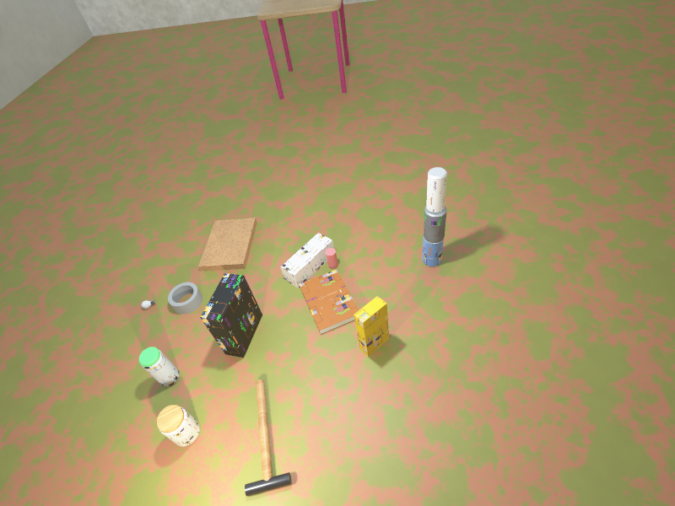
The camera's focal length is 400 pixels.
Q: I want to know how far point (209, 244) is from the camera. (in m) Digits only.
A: 1.57
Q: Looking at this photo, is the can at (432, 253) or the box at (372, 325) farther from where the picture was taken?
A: can
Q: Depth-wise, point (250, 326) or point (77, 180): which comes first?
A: point (250, 326)
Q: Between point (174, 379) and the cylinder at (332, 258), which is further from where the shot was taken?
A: cylinder at (332, 258)
